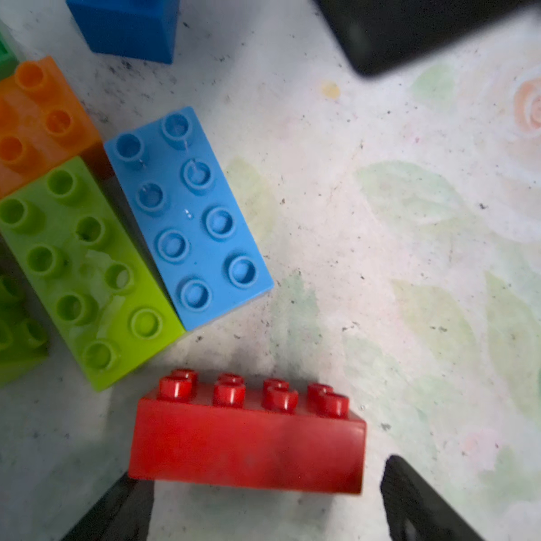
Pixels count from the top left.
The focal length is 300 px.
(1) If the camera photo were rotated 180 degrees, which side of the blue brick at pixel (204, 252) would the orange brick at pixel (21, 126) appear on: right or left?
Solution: Right.
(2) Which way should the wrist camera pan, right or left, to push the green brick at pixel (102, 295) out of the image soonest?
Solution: Right.
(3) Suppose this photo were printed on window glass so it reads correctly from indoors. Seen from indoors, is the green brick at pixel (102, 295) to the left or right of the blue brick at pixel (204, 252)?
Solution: Left.
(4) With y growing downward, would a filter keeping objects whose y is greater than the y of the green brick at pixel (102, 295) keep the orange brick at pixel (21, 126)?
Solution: No.
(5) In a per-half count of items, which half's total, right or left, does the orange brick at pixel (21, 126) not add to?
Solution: Right.
